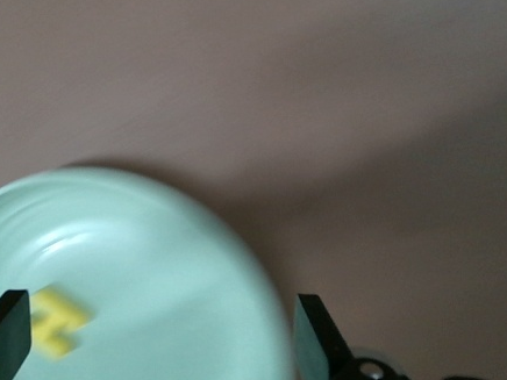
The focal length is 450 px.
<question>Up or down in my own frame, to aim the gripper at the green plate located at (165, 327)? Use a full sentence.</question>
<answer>For pointing at the green plate located at (165, 327), the required vertical shift in the gripper's own frame is down.</answer>
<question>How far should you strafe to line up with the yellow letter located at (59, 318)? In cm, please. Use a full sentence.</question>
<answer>The left/right displacement of the yellow letter located at (59, 318) relative to the tool tip is 6.3 cm left.</answer>
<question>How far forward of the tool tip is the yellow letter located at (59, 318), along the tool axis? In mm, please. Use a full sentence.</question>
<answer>Looking down the gripper's axis, the fingertips are behind the yellow letter located at (59, 318) by 82 mm.</answer>
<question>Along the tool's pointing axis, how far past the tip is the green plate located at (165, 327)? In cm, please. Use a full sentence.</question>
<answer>Along the tool axis, the green plate located at (165, 327) sits beyond the tool tip by 7.3 cm.</answer>
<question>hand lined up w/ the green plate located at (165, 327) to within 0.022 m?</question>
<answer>no</answer>
